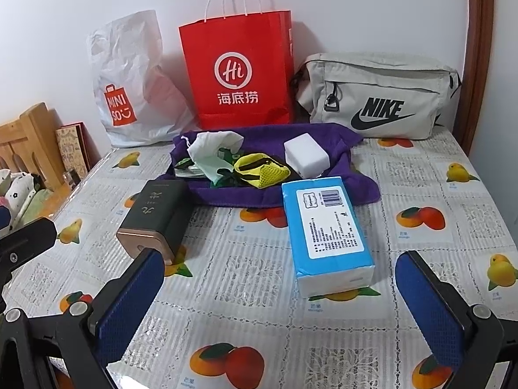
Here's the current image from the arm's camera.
* **grip width for the blue tissue pack at (330, 250):** 9 cm
* **farther item, the grey Nike bag at (374, 94) vs the yellow pouch at (258, 170):** The grey Nike bag
* **farther item, the blue tissue pack at (330, 250) vs the white sponge block at (305, 156):** The white sponge block
